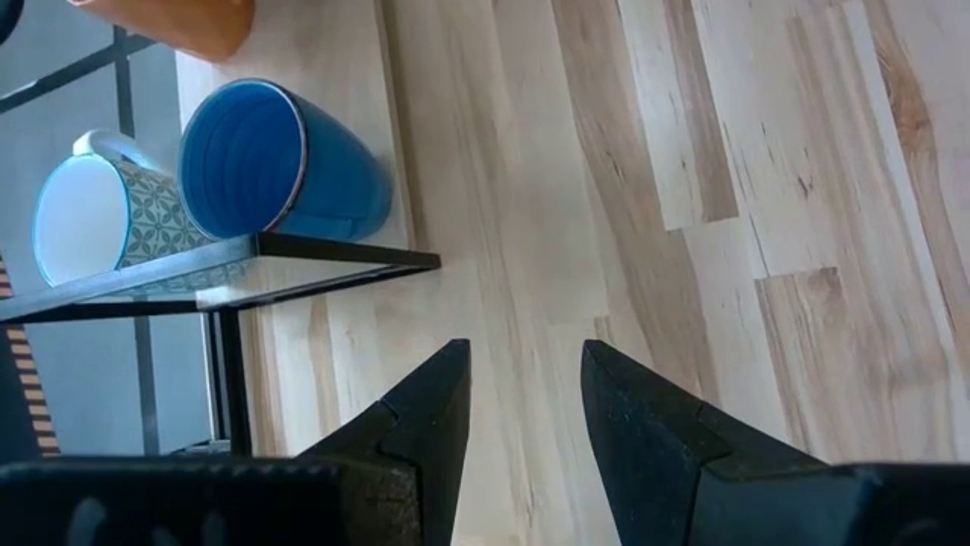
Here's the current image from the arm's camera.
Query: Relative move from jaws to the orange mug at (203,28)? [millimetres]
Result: Left: 222 millimeters, then up: 106 millimeters, then forward: 304 millimeters
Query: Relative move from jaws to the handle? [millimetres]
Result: Left: 255 millimeters, then up: 31 millimeters, then forward: 219 millimeters
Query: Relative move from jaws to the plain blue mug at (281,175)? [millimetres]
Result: Left: 141 millimeters, then up: 11 millimeters, then forward: 213 millimeters
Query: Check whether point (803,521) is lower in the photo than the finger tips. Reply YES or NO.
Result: YES
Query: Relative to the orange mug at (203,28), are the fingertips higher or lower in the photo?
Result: Lower
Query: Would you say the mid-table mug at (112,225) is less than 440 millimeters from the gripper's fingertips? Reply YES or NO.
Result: YES
